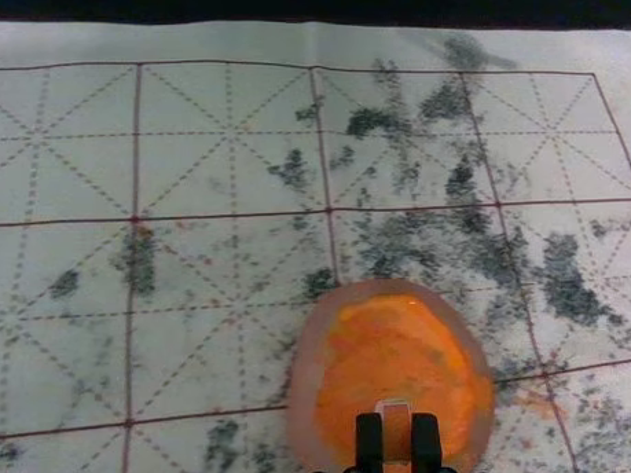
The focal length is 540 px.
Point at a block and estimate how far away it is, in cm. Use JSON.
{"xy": [395, 433], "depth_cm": 15.2}
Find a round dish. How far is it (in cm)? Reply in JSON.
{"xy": [305, 393], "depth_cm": 23.6}
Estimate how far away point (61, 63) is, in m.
0.30
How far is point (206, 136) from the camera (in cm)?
29.7
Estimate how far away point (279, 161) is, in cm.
29.9
